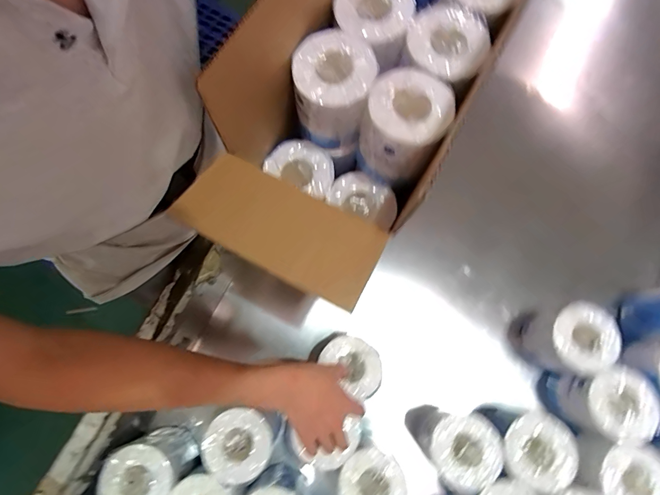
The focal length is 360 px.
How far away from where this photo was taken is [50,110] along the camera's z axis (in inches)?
8.04

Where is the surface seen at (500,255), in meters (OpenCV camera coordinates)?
(0.381, 0.017, 0.797)

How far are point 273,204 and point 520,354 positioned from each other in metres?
0.540

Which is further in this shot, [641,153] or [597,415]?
[641,153]

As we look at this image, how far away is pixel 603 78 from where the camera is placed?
104.9cm

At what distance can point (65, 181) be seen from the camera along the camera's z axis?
0.242m

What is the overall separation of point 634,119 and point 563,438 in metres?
0.943

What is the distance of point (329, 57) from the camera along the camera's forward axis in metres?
0.407

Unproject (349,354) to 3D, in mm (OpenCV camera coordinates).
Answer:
(29, 162, 542)

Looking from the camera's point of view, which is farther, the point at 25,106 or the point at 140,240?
the point at 140,240

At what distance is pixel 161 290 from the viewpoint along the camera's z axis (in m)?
0.522

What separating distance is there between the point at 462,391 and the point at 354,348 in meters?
0.273

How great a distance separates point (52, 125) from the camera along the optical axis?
0.692ft

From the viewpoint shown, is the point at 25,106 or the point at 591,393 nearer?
the point at 25,106

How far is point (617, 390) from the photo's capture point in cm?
51.5

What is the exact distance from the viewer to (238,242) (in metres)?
0.326

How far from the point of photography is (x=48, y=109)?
0.665 ft

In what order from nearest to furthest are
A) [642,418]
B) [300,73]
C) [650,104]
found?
[300,73] < [642,418] < [650,104]

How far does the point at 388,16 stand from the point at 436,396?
0.643 metres

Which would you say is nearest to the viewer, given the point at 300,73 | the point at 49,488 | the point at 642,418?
the point at 300,73

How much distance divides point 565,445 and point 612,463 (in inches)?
2.45

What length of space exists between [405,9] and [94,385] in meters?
0.509

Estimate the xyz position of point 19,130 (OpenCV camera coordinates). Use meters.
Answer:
(-0.169, -0.064, 0.195)
